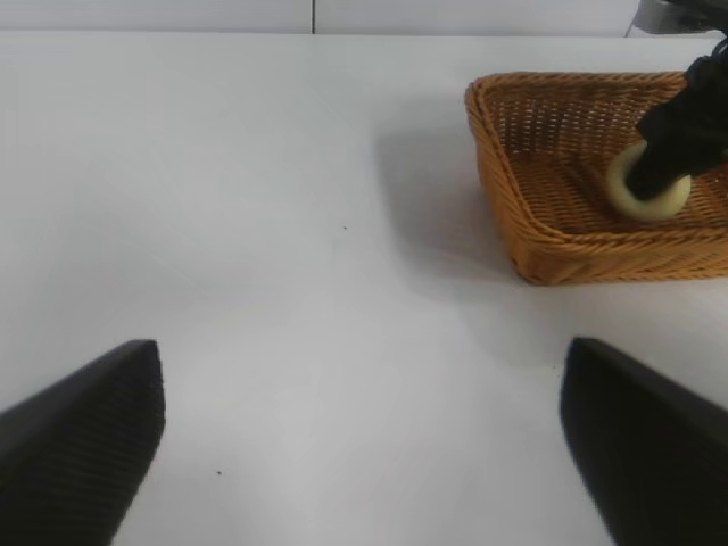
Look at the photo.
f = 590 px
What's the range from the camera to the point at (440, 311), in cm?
Roughly 44.7 cm from the viewpoint.
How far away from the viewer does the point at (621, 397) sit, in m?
It's about 0.101 m away.
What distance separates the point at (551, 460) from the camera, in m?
Somewhere near 0.385 m.
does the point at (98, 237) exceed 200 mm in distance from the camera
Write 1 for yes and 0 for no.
1
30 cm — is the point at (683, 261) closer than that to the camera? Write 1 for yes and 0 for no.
0
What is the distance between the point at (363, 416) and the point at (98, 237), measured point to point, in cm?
I get 25.3 cm.
